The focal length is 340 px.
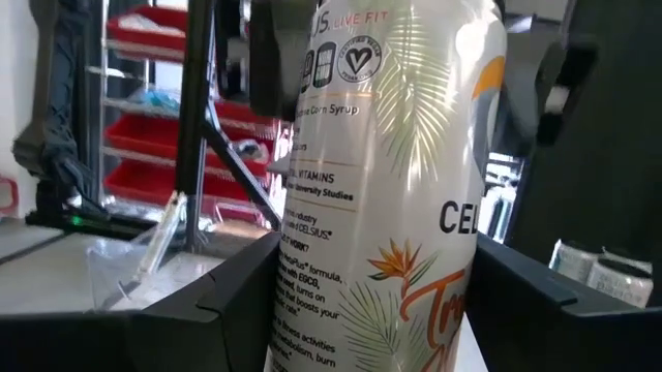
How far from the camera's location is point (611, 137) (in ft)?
2.337

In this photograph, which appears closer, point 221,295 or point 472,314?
point 221,295

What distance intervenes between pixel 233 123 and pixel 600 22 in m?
1.830

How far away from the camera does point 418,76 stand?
77 millimetres

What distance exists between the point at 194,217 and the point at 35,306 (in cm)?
22.3

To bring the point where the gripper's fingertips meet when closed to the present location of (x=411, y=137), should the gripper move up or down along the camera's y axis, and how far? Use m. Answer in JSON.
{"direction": "up", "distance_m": 0.030}

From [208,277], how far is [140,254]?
0.516 meters

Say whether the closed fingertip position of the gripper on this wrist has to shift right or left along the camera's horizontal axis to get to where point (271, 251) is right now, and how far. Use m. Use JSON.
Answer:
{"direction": "left", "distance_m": 0.028}

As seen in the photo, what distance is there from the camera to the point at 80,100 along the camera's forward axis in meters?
2.021

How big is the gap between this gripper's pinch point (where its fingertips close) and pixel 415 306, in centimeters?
3.6

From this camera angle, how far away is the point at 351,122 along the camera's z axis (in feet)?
0.257

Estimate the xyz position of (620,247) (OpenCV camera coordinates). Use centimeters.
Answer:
(65.8, 14.2, 76.7)

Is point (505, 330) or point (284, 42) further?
point (284, 42)

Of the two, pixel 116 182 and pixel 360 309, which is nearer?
pixel 360 309

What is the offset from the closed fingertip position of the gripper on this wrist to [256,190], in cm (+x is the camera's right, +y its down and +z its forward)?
(-14.4, -1.2, 44.0)

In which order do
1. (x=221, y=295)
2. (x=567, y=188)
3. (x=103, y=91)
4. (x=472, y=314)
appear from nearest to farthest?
(x=221, y=295), (x=472, y=314), (x=567, y=188), (x=103, y=91)

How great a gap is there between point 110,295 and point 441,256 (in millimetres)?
499

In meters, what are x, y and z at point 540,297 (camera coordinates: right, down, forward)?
(0.039, 0.021, 0.063)

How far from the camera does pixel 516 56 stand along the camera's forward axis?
15.1 cm

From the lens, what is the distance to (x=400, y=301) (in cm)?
7.4

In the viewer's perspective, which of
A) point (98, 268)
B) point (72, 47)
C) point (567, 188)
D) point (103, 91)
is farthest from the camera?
point (103, 91)

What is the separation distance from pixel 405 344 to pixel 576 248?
494 millimetres

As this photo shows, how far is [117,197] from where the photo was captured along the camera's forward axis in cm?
218.7

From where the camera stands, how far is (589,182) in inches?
29.30

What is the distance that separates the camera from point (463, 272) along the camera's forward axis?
0.081 meters

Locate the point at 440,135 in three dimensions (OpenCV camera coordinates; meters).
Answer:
(0.024, -0.012, 0.077)

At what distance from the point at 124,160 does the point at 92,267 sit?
7.048ft
